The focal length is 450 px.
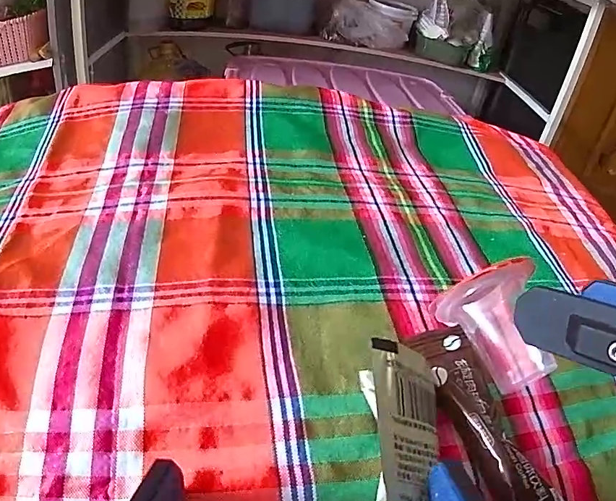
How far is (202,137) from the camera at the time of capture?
10.25 inches

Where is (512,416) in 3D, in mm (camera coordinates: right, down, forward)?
(78, 59, 146)

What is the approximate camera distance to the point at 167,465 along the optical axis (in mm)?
100

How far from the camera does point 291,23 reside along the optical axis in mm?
981

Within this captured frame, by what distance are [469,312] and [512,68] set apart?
117.1 centimetres

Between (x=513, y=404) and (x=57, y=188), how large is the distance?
0.24 metres

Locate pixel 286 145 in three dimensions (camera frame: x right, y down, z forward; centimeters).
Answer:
(-1.3, -6.5, 26.7)

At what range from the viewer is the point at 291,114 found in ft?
0.95

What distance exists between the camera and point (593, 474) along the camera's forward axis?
0.13m

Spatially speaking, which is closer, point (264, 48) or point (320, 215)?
point (320, 215)

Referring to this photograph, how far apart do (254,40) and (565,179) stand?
91.4cm

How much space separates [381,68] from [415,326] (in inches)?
41.59

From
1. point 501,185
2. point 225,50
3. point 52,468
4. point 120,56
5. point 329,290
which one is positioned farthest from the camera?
point 225,50

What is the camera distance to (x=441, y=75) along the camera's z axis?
3.850 ft

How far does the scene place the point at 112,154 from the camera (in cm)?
23.8

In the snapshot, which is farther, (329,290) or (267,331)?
(329,290)

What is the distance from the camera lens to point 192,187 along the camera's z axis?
8.76 inches

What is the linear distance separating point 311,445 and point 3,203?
0.670ft

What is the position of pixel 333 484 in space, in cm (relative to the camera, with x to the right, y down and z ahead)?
(0.8, 6.9, 11.9)

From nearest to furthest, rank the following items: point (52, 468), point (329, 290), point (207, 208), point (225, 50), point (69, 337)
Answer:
point (52, 468) < point (69, 337) < point (329, 290) < point (207, 208) < point (225, 50)

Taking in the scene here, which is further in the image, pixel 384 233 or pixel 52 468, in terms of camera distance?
pixel 384 233

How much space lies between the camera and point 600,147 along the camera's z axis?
1027 mm

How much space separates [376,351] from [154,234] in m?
0.12
